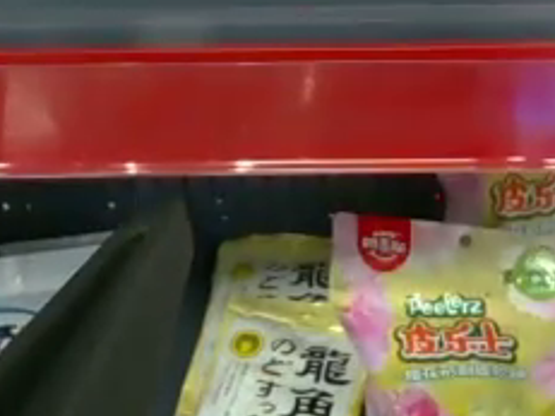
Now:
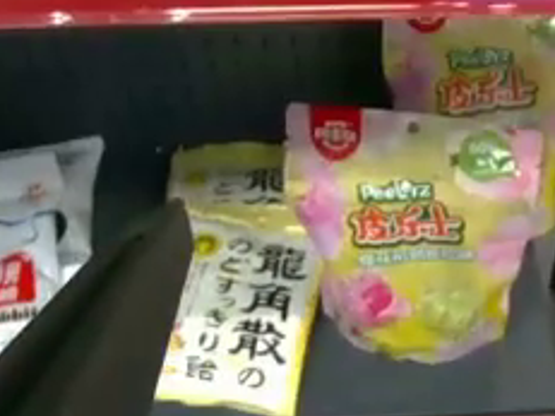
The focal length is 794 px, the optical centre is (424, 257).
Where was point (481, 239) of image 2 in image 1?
[535, 358]
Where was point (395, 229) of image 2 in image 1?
[443, 344]
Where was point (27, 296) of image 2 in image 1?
hidden
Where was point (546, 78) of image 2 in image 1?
out of view
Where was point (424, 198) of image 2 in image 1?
[474, 314]
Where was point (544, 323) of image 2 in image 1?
out of view
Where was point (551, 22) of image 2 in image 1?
out of view
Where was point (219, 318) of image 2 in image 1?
out of view
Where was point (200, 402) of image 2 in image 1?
out of view
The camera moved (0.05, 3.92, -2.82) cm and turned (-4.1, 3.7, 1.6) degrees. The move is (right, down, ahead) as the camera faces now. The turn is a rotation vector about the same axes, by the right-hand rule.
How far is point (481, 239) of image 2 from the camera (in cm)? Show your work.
Match in image 1: (535, 358)
Lens distortion: small
Corrected for the turn = (535, 358) rotated by (4.1, -3.7, -1.6) degrees = (485, 298)
Parallax in y = 298 - 239 = 59 px
Pixels from centre = 298 - 257 = 41 px
Depth = (focal length × move down - pixels from centre × move ahead) / parallax = (794 × 3.92 - 41 × (-2.82)) / 59 = (3112.48 - (-115.62)) / 59 = 3228.1 / 59 = 54.7 cm
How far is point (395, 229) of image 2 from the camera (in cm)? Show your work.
Match in image 1: (443, 344)
Lens distortion: small
Corrected for the turn = (443, 344) rotated by (4.1, -3.7, -1.6) degrees = (393, 287)
Parallax in y = 287 - 229 = 58 px
Pixels from centre = 287 - 257 = 30 px
Depth = (focal length × move down - pixels from centre × move ahead) / parallax = (794 × 3.92 - 30 × (-2.82)) / 58 = (3112.48 - (-84.6)) / 58 = 3197.08 / 58 = 55.1 cm
